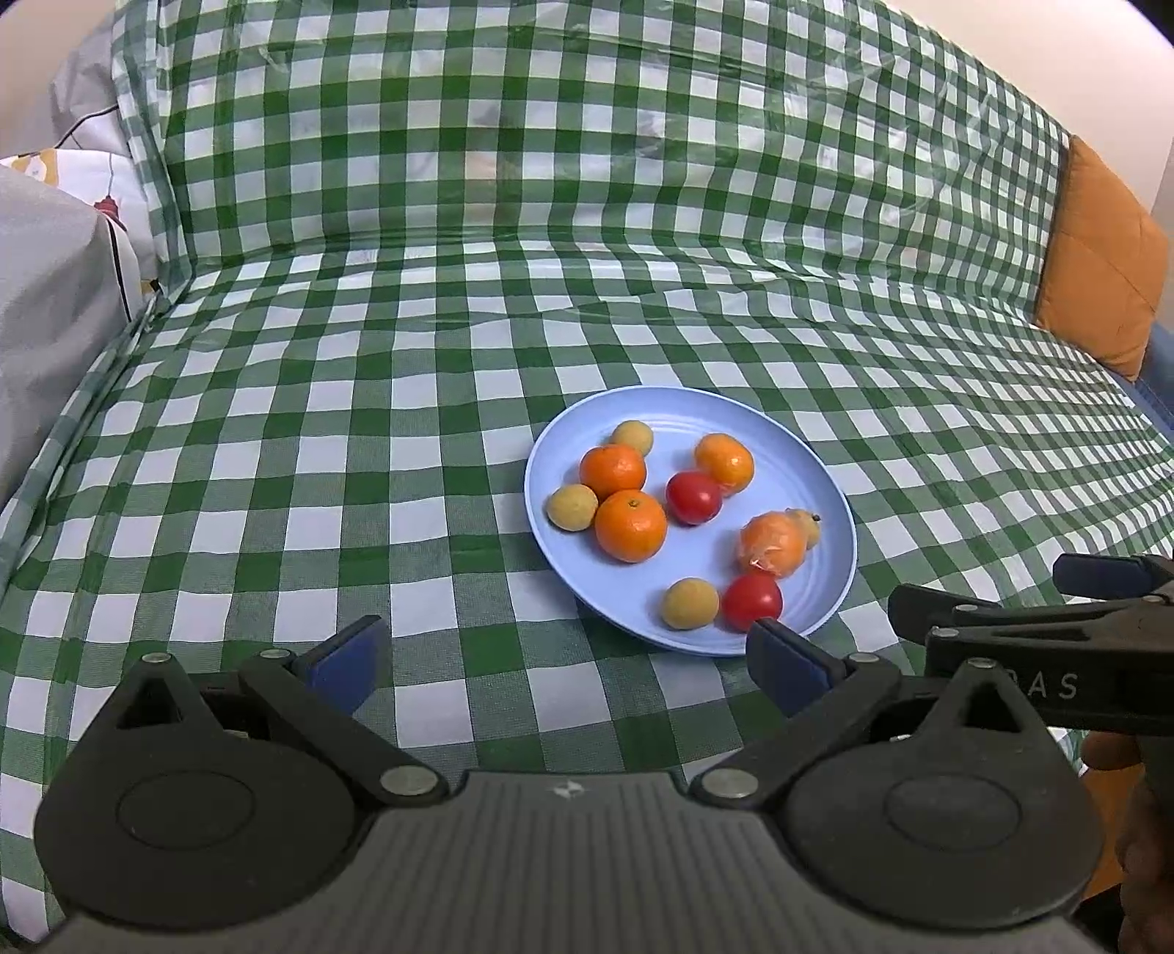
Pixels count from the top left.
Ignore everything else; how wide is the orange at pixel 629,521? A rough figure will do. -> That'd be about 4 centimetres.
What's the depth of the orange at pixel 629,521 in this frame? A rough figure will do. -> Roughly 28 centimetres from the viewpoint.
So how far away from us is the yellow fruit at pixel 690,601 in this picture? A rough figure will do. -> I'd say 26 centimetres.
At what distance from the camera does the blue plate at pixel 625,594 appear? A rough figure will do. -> The depth is 28 centimetres.
